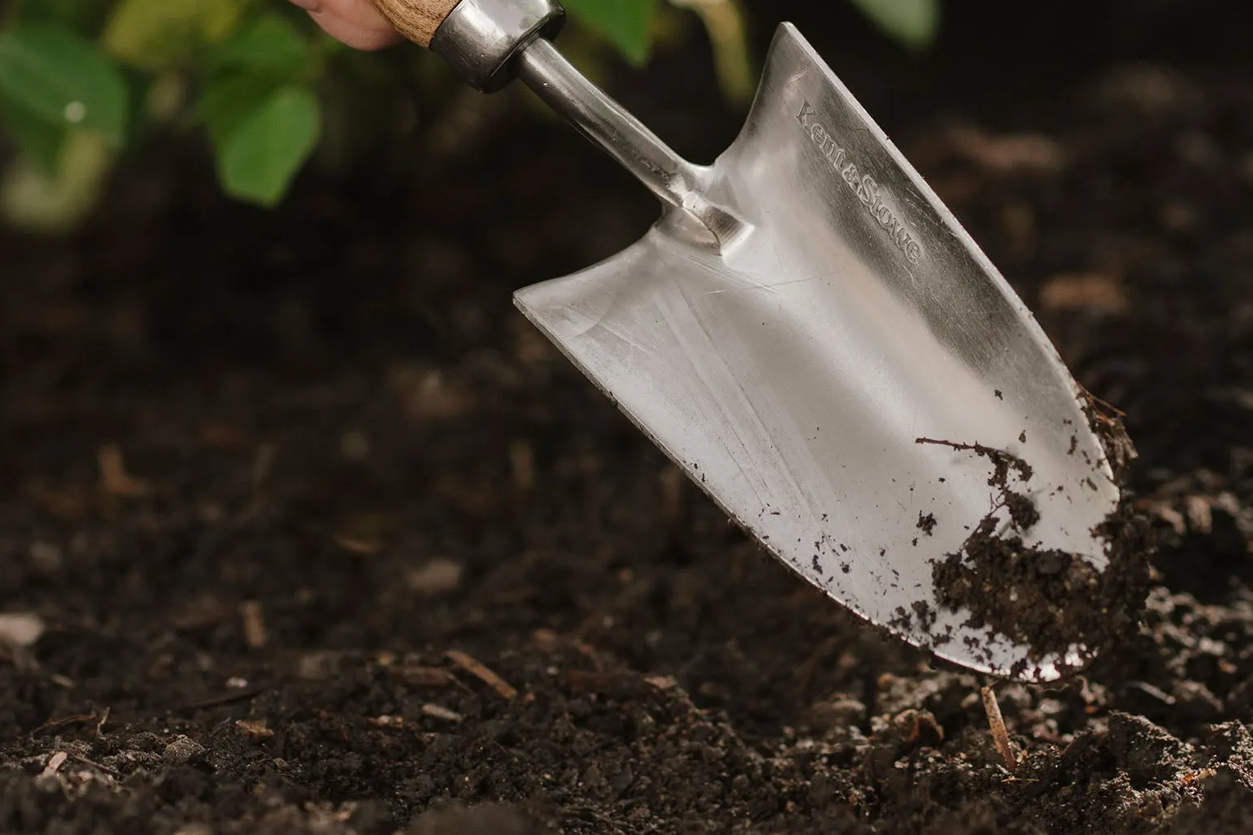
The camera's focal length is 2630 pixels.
[request] Depth to the hand trowel, please. Answer in centimetres. Answer in JSON.
[reply] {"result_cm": 50.8}
[request] Checking: how far is the metal shaft from my camera right now in centimetres? Answer in JSON.
[reply] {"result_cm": 50.7}
[request] How distant is the spot at column 459, row 246 from the hand trowel near column 735, row 260 in centimetres? Answer in JSON.
[reply] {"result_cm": 19.7}
